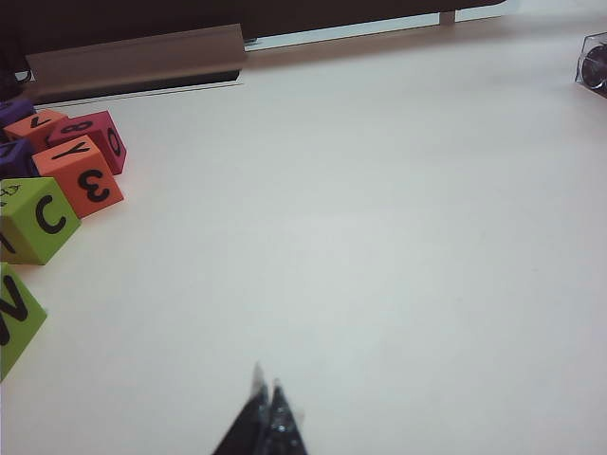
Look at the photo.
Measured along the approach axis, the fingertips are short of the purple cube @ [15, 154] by thirty centimetres.
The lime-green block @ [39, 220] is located thirty-one centimetres from the end effector's fingertips.
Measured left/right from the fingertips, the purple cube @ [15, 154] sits twenty-seven centimetres to the left.
